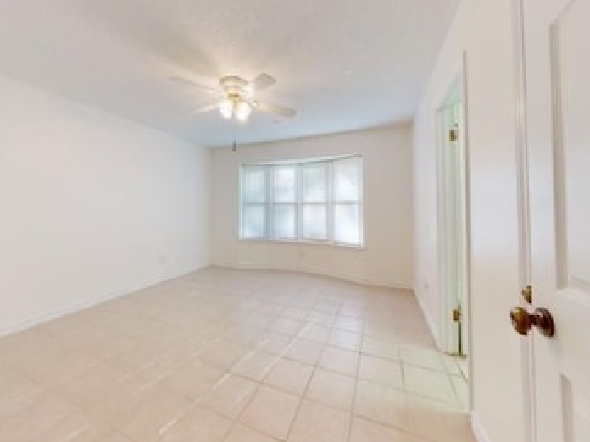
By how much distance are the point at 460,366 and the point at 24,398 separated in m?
2.79

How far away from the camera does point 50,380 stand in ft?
6.72

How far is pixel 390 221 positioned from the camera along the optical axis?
4.15m

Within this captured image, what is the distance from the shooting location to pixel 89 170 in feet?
10.8

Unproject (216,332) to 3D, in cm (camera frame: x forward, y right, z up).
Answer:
(278, -71, -96)

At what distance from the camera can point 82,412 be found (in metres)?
1.76

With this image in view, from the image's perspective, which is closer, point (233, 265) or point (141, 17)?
point (141, 17)

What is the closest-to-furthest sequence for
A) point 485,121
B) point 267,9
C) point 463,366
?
point 485,121
point 267,9
point 463,366

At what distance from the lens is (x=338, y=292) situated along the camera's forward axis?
3945 millimetres

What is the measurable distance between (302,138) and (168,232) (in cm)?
245

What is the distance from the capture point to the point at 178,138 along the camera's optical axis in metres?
4.55

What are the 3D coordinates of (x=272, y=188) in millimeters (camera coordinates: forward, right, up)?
(5178, -402, 597)

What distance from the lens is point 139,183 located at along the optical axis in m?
3.95

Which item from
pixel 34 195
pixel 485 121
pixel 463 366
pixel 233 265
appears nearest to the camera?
pixel 485 121

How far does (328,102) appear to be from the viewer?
3146mm

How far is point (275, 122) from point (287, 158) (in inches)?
40.4

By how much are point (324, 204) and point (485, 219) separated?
3353 mm

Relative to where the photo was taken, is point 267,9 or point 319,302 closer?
point 267,9

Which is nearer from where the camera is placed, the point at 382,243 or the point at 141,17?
the point at 141,17

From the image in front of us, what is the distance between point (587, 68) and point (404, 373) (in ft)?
6.69

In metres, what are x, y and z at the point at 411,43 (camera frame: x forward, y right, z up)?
(2.05, 0.80, 1.25)

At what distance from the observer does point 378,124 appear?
3.95m

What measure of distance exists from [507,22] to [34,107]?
12.0ft
